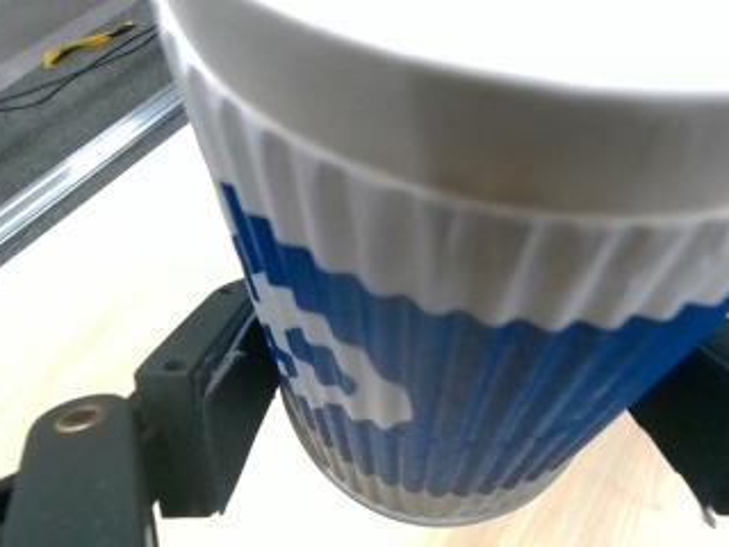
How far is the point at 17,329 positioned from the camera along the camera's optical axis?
412 mm

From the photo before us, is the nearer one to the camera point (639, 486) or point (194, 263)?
point (639, 486)

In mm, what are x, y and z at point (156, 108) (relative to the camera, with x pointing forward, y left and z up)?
(1401, 573, 457)

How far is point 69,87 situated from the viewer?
1456mm

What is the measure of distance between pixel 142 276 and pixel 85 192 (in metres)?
1.020

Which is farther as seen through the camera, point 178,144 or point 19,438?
point 178,144

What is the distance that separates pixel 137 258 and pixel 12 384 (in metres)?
0.130

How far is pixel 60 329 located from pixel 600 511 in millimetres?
435

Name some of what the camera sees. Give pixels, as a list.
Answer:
- cup (484, 343)

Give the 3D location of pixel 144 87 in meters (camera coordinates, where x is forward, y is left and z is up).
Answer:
(1.455, 0.628, 0.533)

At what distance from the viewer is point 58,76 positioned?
1475 millimetres

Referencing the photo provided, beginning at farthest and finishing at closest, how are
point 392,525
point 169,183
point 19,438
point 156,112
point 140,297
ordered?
1. point 156,112
2. point 169,183
3. point 140,297
4. point 19,438
5. point 392,525

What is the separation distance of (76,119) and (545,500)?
1.512 metres

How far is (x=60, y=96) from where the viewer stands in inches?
56.54

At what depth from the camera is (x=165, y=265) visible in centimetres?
43.7

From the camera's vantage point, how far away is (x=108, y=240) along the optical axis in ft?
1.477

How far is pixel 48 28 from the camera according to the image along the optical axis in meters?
1.570

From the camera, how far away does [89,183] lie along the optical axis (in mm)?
1302
